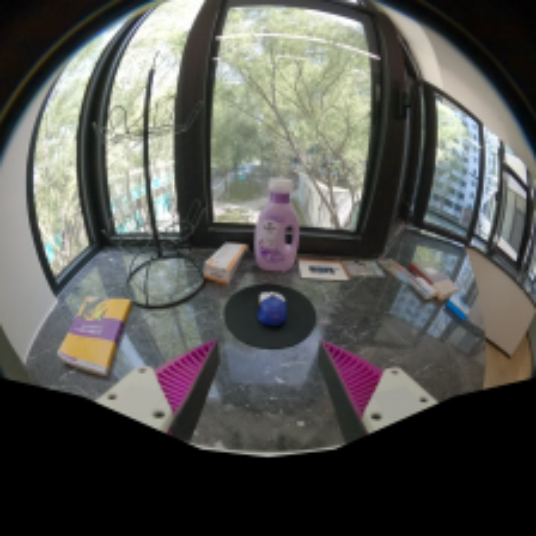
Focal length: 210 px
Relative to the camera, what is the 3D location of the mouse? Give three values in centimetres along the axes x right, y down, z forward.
(0.7, 8.0, 44.1)
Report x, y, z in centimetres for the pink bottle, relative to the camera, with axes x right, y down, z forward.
(0.9, -4.3, 60.5)
